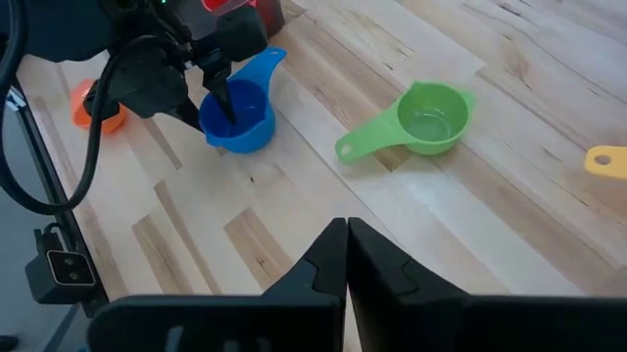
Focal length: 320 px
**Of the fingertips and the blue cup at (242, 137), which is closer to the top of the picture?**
the blue cup at (242, 137)

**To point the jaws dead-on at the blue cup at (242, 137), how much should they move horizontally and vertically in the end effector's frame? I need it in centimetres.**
9.0 centimetres to the left / 2.4 centimetres down

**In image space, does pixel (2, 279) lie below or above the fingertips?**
below

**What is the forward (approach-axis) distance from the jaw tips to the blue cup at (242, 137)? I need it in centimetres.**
around 22.9 centimetres

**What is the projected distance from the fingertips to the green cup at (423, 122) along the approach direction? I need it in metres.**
around 0.248 metres

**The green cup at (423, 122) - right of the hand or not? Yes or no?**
yes

